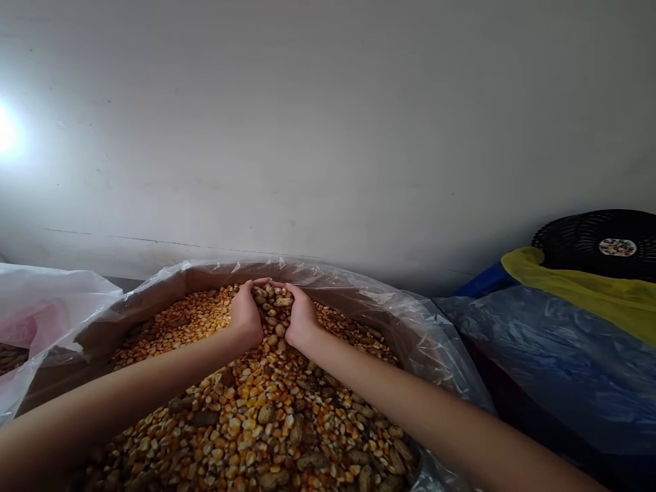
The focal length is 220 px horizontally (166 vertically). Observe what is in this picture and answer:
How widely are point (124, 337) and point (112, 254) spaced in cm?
27.7

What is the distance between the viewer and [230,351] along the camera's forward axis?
22.8cm

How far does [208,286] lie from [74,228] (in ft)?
1.11

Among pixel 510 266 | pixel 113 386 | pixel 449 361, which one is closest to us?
pixel 113 386

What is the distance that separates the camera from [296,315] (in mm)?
292

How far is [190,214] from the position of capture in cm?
34.6

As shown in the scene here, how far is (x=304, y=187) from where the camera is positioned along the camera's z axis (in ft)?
1.15

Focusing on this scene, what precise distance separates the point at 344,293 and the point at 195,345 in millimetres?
285

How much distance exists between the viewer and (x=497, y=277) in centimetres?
48.1

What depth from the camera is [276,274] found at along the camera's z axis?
43.4 centimetres

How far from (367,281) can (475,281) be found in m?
0.21

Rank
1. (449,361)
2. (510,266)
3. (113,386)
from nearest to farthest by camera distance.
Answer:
1. (113,386)
2. (449,361)
3. (510,266)

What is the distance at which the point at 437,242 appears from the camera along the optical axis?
0.50 meters

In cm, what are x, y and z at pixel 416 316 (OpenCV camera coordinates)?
(12.4, 14.2, 38.4)

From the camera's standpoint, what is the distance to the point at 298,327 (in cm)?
28.0

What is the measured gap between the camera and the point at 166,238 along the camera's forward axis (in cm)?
38.3

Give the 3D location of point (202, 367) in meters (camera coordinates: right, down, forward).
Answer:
(-0.129, 0.171, 0.200)

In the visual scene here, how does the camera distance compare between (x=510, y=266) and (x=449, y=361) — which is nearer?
(x=449, y=361)

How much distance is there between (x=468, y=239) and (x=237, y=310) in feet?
1.54

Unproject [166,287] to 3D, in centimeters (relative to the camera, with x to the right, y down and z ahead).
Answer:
(-26.8, 9.5, 30.2)

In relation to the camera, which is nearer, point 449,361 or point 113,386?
point 113,386

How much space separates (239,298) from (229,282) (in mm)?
150
